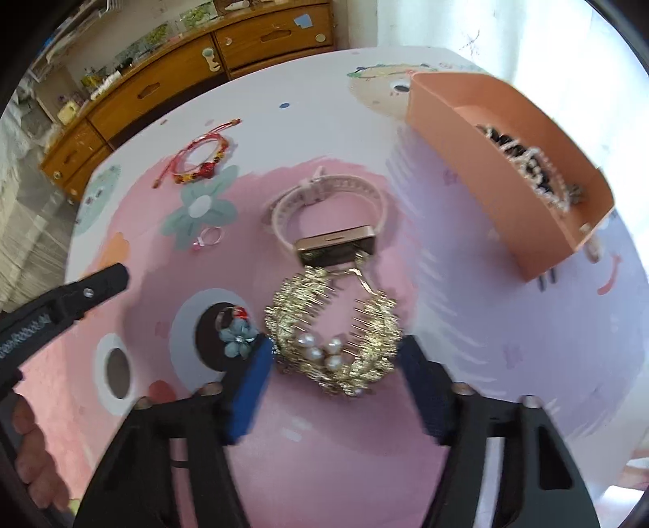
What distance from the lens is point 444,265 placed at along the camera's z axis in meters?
0.14

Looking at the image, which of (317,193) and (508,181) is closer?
(508,181)

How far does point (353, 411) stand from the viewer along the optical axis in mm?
117

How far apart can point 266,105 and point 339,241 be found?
0.666 feet

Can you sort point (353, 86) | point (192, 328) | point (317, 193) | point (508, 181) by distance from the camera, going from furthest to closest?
point (353, 86) > point (317, 193) > point (192, 328) > point (508, 181)

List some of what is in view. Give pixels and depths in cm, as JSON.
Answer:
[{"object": "orange box", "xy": [507, 195], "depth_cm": 12.1}]

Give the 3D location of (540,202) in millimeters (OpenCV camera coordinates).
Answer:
(112, -41, 97)

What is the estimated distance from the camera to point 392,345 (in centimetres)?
12.4

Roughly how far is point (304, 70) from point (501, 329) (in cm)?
35.3

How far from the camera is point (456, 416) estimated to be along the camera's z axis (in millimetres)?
64

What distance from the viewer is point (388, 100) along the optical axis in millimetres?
201

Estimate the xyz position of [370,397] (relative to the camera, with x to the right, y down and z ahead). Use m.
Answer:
(0.019, 0.062, 0.119)

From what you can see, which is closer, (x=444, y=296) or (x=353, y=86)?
(x=444, y=296)

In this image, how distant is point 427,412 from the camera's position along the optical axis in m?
0.07

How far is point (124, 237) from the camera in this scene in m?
0.17

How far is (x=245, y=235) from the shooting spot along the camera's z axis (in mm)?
158

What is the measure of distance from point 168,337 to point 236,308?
0.191 feet

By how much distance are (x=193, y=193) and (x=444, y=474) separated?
234 millimetres
